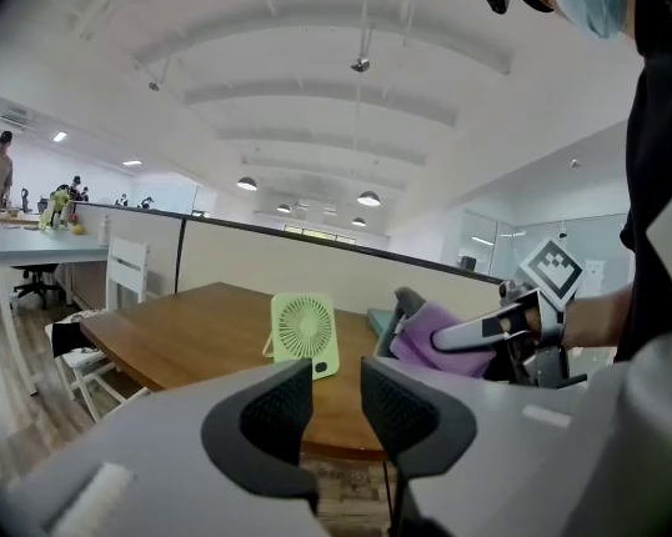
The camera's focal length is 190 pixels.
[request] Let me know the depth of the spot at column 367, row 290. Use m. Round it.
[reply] roughly 0.78 m
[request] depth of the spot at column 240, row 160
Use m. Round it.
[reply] roughly 4.81 m
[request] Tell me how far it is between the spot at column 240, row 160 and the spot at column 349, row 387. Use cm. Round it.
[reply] roughly 633 cm
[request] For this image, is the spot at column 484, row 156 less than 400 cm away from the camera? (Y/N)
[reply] Y
